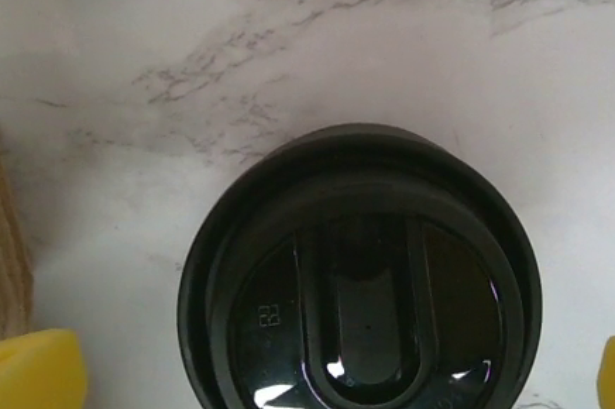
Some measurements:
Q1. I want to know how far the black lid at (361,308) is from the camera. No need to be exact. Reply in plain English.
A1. The distance between the lens and the black lid at (361,308) is 13 cm.

